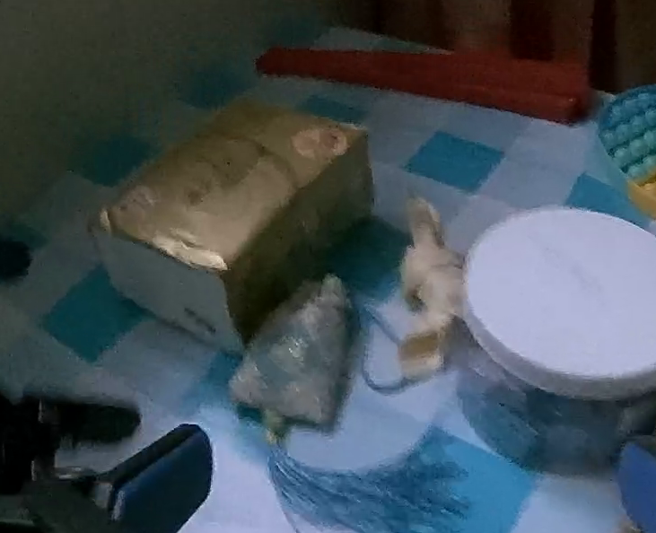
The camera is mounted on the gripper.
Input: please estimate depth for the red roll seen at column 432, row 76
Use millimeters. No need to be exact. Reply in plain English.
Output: The camera is 499 mm from the red roll seen at column 432, row 76.
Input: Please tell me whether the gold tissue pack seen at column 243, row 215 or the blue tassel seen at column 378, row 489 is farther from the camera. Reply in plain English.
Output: It would be the gold tissue pack.
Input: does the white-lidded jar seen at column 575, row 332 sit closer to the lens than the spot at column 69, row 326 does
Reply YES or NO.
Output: YES.
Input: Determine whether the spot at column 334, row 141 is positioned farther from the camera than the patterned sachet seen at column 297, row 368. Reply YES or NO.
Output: YES.
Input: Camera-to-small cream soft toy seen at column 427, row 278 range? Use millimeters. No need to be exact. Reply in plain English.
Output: 331 mm from the camera.
